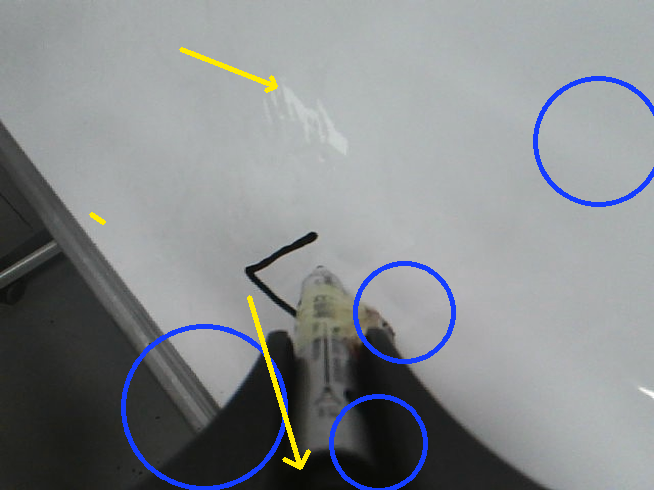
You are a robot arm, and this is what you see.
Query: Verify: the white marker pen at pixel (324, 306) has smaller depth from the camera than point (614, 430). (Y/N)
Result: Y
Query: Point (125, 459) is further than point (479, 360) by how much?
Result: 697 millimetres
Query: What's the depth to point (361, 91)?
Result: 207 millimetres
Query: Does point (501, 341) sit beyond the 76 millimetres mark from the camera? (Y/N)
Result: Y
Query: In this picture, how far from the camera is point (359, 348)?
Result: 108 millimetres
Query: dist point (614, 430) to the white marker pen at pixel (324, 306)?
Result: 113 millimetres
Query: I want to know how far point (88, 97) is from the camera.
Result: 291 millimetres
